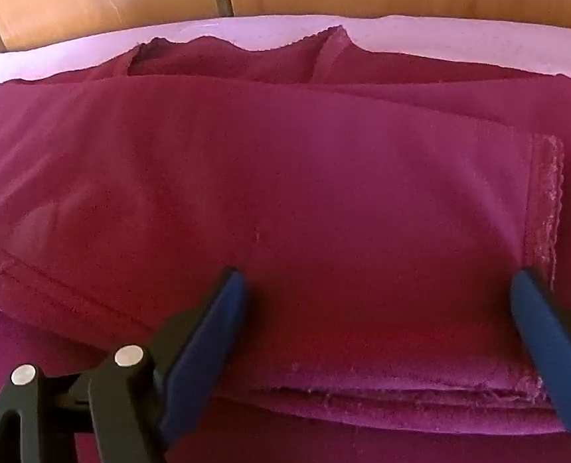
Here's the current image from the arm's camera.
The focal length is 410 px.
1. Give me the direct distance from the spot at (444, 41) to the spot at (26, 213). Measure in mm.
I get 288 mm.
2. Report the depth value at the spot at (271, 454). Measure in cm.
That's 11.0 cm.
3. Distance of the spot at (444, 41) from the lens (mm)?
Approximately 260 mm.
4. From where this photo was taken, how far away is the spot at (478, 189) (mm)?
125 mm from the camera.
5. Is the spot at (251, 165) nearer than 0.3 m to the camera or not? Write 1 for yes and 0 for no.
1
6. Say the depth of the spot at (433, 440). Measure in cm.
10.2 cm, roughly.
